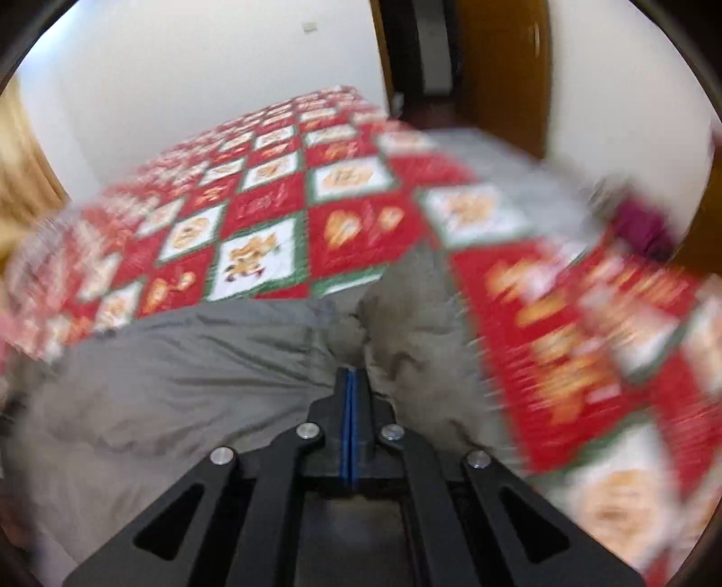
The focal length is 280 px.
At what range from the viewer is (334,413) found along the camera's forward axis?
9.2 centimetres

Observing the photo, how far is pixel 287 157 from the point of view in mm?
335

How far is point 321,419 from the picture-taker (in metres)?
0.09

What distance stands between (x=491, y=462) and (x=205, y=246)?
264mm

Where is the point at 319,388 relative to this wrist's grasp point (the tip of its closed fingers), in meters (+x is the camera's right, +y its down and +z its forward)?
(-0.019, 0.005, 0.009)

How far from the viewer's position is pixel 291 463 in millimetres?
65

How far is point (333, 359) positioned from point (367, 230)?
0.355 feet

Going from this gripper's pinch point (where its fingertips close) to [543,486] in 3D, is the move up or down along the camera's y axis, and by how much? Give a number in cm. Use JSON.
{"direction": "down", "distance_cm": 4.8}

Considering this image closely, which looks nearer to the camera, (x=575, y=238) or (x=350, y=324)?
(x=350, y=324)

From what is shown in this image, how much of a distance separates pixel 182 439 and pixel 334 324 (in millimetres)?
114

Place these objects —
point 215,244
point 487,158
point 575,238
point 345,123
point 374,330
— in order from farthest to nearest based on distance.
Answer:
point 487,158
point 575,238
point 345,123
point 215,244
point 374,330

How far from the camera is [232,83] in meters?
1.00

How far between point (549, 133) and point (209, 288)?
2194mm

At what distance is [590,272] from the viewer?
0.15m

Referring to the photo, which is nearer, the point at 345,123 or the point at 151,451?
the point at 151,451

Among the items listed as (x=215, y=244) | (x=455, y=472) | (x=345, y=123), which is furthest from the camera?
(x=345, y=123)

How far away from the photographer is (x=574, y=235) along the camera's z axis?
1.00 m

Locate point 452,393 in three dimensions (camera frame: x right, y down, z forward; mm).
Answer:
(46, 40, 120)

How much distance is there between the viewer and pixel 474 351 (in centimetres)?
13.7

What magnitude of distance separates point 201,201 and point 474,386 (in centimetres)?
35.1

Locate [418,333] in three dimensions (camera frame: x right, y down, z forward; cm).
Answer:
(3.1, 1.3, 13.3)

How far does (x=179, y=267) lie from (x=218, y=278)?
5.8 cm

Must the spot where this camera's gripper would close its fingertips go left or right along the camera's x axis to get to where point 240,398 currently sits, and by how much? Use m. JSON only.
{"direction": "left", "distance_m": 0.064}

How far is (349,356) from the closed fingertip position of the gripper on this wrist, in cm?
1.7

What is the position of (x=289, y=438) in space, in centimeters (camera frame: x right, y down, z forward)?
(-1.9, 3.9, 7.5)

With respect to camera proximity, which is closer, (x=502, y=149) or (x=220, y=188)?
(x=220, y=188)

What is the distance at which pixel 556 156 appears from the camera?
4.342 feet
